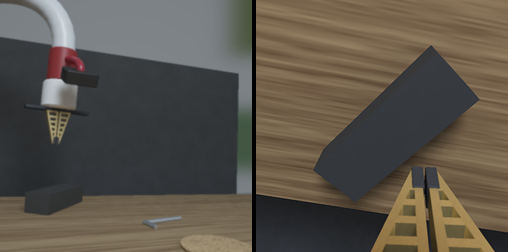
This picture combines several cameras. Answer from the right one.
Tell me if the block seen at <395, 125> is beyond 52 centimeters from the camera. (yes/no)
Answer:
no
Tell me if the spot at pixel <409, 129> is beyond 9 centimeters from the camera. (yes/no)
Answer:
yes
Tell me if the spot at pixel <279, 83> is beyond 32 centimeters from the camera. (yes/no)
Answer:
no
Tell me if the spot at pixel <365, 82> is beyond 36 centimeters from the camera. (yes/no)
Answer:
no
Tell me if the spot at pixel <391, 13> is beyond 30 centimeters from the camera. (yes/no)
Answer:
no
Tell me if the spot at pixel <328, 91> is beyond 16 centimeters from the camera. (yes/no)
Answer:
yes
